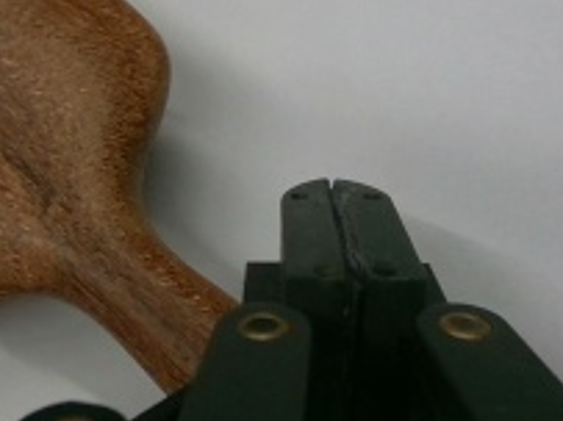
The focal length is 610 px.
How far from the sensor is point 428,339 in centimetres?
6.7

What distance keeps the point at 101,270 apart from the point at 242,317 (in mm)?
27

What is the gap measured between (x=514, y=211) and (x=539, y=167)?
0.47 inches

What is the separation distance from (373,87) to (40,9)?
7.8 centimetres

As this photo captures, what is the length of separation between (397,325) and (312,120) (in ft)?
0.251

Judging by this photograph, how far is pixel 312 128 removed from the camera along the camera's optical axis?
141 mm

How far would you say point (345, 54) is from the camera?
148 mm

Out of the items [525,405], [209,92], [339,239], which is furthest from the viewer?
[209,92]

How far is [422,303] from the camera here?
7.5 centimetres

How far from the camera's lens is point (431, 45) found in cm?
14.5

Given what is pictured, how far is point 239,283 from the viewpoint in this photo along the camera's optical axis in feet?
0.417

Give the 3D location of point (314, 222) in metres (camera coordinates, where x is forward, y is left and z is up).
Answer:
(0.089, -0.005, -0.002)

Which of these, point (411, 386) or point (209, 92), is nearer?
point (411, 386)

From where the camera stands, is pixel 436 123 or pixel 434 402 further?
pixel 436 123

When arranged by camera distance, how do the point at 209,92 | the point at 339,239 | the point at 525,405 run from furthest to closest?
1. the point at 209,92
2. the point at 339,239
3. the point at 525,405

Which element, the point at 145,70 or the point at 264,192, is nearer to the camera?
the point at 145,70

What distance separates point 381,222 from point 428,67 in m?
0.069

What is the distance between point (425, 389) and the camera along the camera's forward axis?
0.067 meters

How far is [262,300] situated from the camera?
8.2 cm

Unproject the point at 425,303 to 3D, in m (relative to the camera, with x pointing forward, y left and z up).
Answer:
(0.079, -0.019, -0.012)

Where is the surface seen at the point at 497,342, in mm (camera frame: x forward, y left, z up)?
(67, -24, -14)

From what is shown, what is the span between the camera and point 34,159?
9.0 centimetres

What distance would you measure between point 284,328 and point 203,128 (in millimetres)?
86
